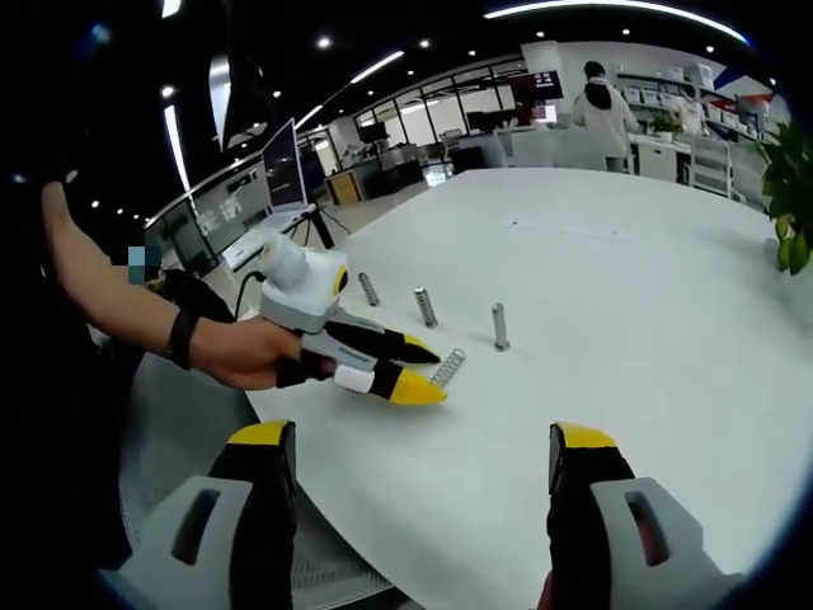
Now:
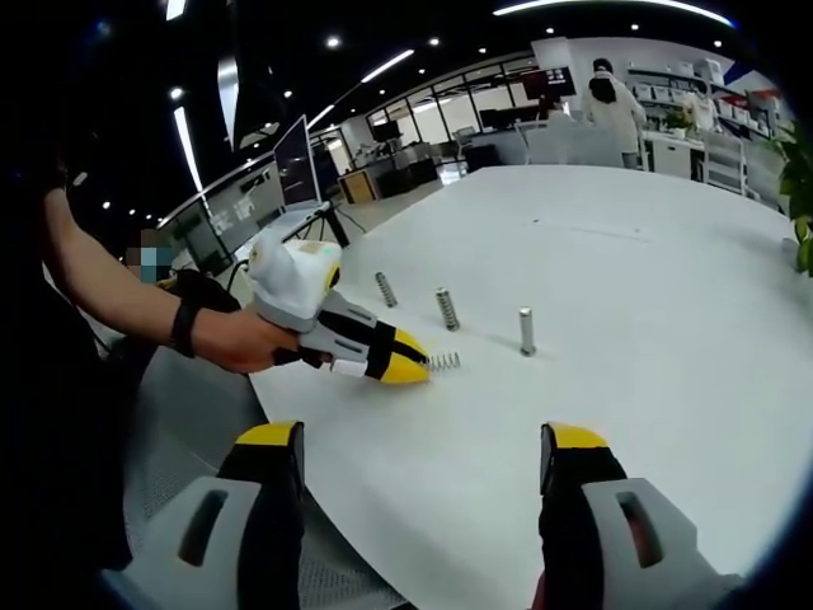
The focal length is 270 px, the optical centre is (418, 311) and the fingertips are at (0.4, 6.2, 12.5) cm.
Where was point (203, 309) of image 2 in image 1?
[203, 319]
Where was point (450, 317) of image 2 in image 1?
[428, 314]
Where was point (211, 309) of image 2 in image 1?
[210, 319]
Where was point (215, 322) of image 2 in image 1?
[215, 332]
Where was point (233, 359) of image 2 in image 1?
[231, 368]
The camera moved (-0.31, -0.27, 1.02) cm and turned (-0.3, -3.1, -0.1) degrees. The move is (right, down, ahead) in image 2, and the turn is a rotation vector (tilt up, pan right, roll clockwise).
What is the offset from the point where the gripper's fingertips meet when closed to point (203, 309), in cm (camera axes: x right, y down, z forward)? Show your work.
Match in image 1: (203, 319)
Lens distortion: too large to triangulate
Estimated depth ≈ 20.7 cm
Right of the camera ≈ -21.5 cm
Down from the camera ≈ -0.2 cm
From the fingertips = (right, down, depth) - fingertips = (-21.5, -0.2, 20.7) - (0.4, 6.2, 12.5) = (-21.9, -6.4, 8.2) cm
Would the fingertips close on that exact spot? no
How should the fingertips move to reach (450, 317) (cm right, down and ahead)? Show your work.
Match in image 1: (428, 314)
Lens distortion: small
With the camera's turn undone = (428, 314) rotated by (0.3, 3.1, 0.1) degrees = (443, 313)
Shift in x = 443 - 450 = -7 px, too small to triangulate
Estimated depth ≈ 32.3 cm
Right of the camera = (x - centre x) × depth / focal length = (450 - 418) × 32.3 / 270 = 3.8 cm
Down from the camera = (y - centre y) × depth / focal length = (317 - 311) × 32.3 / 270 = 0.7 cm
From the fingertips = (right, down, depth) - fingertips = (3.8, 0.7, 32.3) - (0.4, 6.2, 12.5) = (3.4, -5.5, 19.8) cm
Would the fingertips close on that exact spot? no
